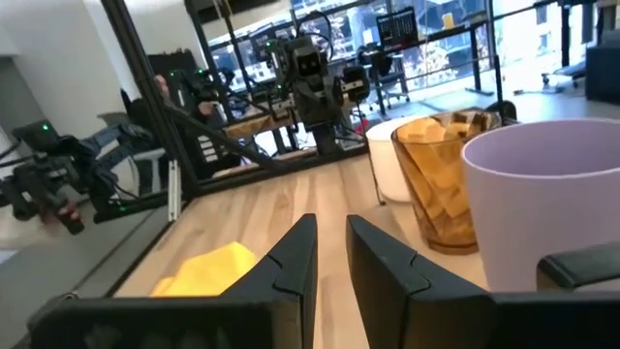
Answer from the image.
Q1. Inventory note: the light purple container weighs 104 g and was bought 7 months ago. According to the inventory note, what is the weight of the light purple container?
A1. The light purple container weighs 104 g.

Q2. How far does the spot at pixel x=122, y=73 lie from the point of view of this shot? Give it in centimetres.
A2. Roughly 383.5 centimetres.

Q3. Can you tell if the spot at pixel x=125, y=96 is closer to the camera than the spot at pixel x=376, y=129? Yes or no?
A3. No.

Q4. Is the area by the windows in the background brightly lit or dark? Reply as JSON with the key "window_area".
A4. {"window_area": "brightly lit"}

Q5. Report the depth value at the spot at pixel x=145, y=15. Give it in centimetres.
A5. Roughly 422.6 centimetres.

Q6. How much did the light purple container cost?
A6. Can't tell from the photo.

Q7. From the viewpoint of this shot, is the lavender cup at x=552, y=209 under 30 centimetres away? Yes or no?
A7. Yes.

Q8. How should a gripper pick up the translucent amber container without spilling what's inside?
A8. Grip gently and keep it upright.

